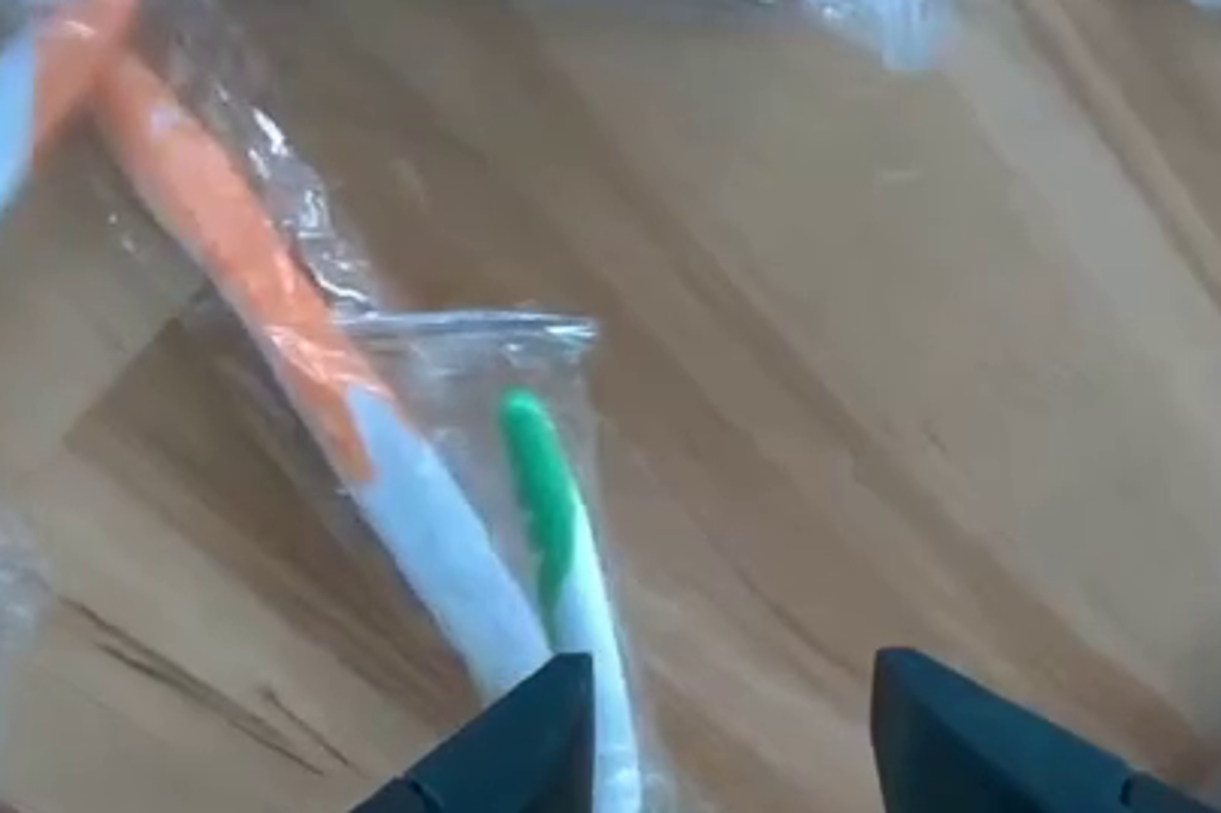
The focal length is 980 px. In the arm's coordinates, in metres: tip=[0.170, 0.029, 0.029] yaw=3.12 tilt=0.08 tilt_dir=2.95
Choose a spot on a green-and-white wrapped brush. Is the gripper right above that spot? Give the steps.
Green-and-white wrapped brush: at (569, 621)
Where the gripper would land: (708, 543)
Gap right in the image ≈ -0.022 m
Gap up in the image ≈ -0.010 m
Image right, in the arm's axes = (cos(yaw), sin(yaw)) = (cos(3.12), sin(3.12)) = (-1.000, 0.022)
Image up, in the arm's axes = (-sin(yaw), cos(yaw)) = (-0.022, -1.000)
Move = gap right × image right + gap up × image up = -0.022 × (-1.000, 0.022) + (-0.010) × (-0.022, -1.000) = (0.022, 0.010) m
Target = tip + move = (0.170, 0.029) + (0.022, 0.010) = (0.192, 0.039) m
Length of the move = √(0.022² + 0.010²) = 0.024 m
Lined up (within 0.02 m)? 0.024 ≥ 0.02, so no
